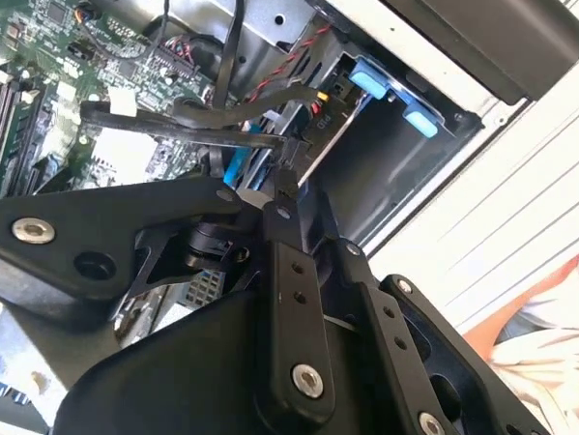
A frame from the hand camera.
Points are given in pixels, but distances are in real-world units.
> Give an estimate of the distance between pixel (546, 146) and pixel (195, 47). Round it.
12 inches
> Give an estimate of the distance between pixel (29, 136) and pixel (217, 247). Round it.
12 inches
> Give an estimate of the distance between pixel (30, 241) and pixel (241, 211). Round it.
2 inches
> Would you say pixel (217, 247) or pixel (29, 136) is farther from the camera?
Pixel (29, 136)
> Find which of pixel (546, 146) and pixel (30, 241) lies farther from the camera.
Pixel (546, 146)
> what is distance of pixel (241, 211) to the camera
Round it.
5 inches
